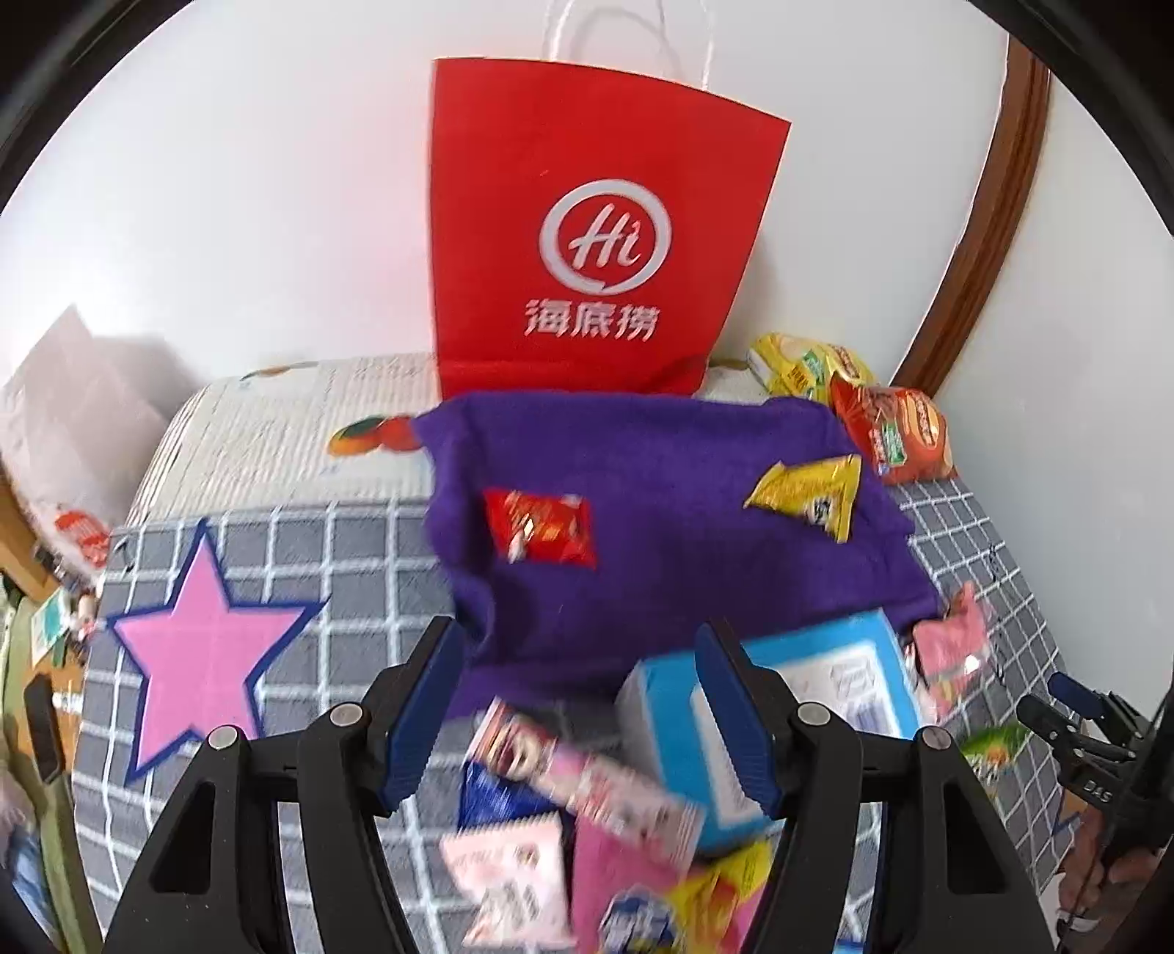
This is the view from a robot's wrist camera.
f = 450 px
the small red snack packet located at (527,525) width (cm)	3.9
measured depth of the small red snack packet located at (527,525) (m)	0.258
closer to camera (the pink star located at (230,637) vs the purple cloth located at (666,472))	pink star
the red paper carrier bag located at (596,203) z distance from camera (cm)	23.2
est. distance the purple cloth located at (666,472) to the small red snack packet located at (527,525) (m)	0.130
